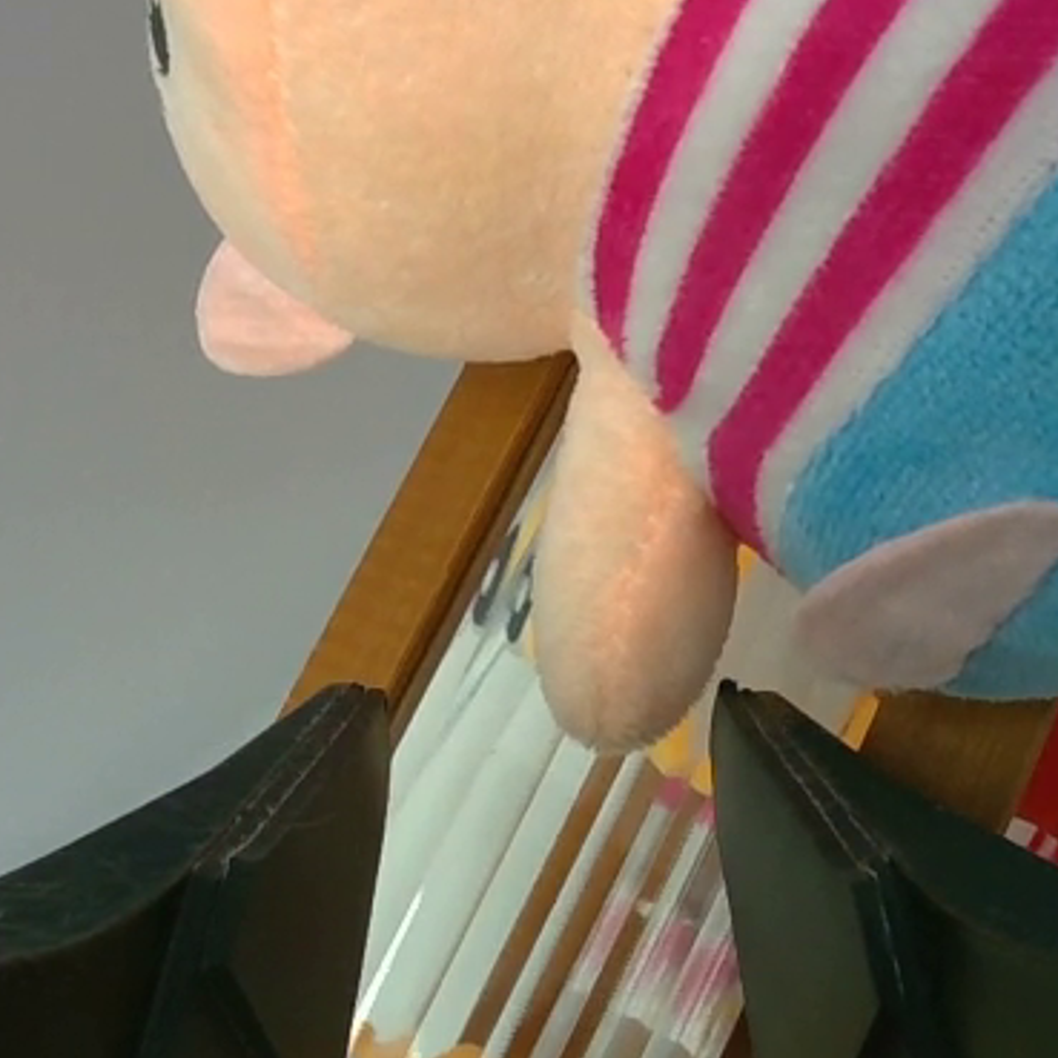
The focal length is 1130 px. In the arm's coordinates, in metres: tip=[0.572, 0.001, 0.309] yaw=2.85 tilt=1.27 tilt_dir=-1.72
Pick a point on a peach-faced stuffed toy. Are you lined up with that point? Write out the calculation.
Peach-faced stuffed toy: at (993, 230)
Spot straight below the gripper: (604, 739)
Offset right in the image: about 0.063 m
Offset up in the image: about 0.022 m
Image right, in the arm's axes = (cos(yaw), sin(yaw)) = (cos(2.85), sin(2.85)) = (-0.958, 0.287)
Image up, in the arm's axes = (-sin(yaw), cos(yaw)) = (-0.287, -0.958)
Move = offset right * image right + offset up * image up = 0.063 * (-0.958, 0.287) + 0.022 * (-0.287, -0.958) = (-0.067, -0.003) m
Goal = tip + move = (0.572, 0.001) + (-0.067, -0.003) = (0.505, -0.002) m
Length of the move = sqrt((-0.067)^2 + (-0.003)^2) = 0.067 m
Lined up (within 0.02 m)? 0.067 >= 0.02, so no
